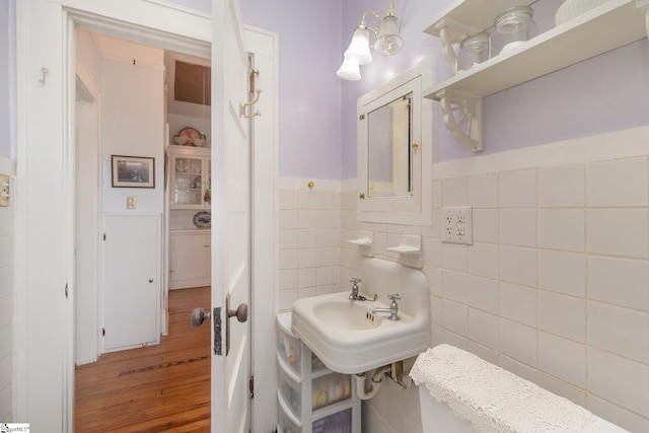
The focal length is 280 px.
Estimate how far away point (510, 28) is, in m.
0.698
